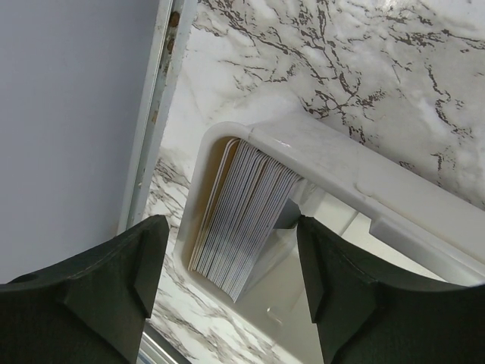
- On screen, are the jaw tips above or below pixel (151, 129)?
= below
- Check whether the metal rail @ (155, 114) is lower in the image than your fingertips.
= no
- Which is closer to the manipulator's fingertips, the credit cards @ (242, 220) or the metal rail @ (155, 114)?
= credit cards
